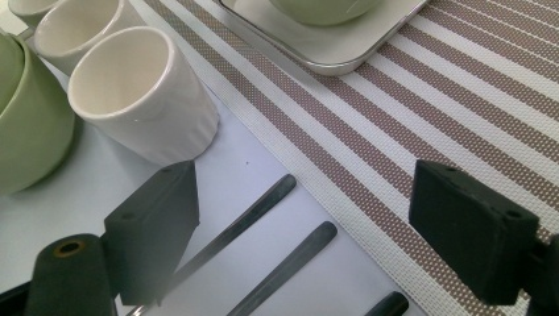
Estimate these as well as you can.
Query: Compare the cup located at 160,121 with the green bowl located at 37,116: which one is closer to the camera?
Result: the cup
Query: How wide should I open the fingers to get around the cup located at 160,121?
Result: 5.7 cm
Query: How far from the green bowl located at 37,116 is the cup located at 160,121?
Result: 9.4 cm
